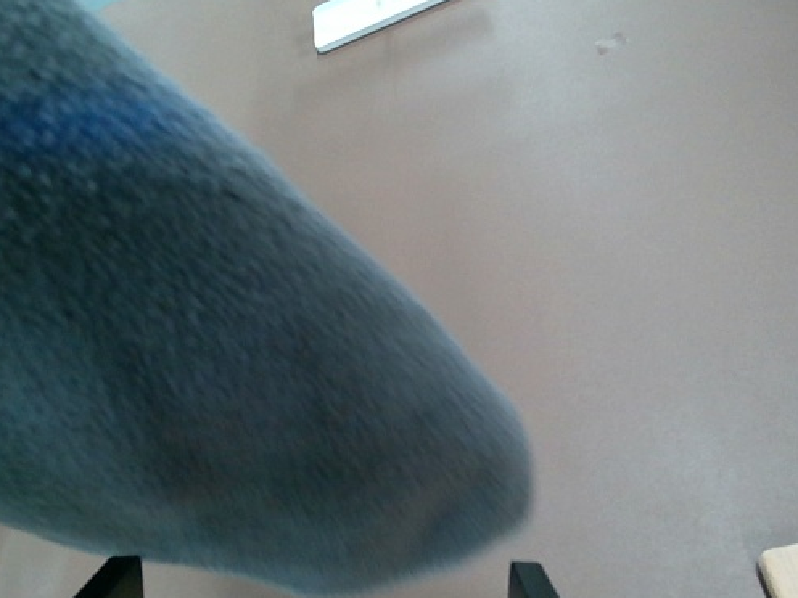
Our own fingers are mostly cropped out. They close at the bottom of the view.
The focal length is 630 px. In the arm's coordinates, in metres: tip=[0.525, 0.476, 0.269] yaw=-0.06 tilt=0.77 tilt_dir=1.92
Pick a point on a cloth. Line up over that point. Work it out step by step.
Cloth: at (143, 328)
Going straight down, the gripper lands at: (331, 574)
Error right in the image ≈ -0.002 m
Error up in the image ≈ 0.026 m
Image right, in the arm's axes = (cos(yaw), sin(yaw)) = (cos(-0.06), sin(-0.06)) = (0.998, -0.060)
Image up, in the arm's axes = (-sin(yaw), cos(yaw)) = (0.060, 0.998)
Move = error right · image right + error up · image up = -0.002 · (0.998, -0.060) + 0.026 · (0.060, 0.998) = (0.000, 0.026) m
Target = tip + move = (0.525, 0.476) + (0.000, 0.026) = (0.525, 0.502) m
Distance to move = √(0.000² + 0.026²) = 0.026 m
Lined up to begin with (within 0.02 m)? 0.026 ≥ 0.02, so no
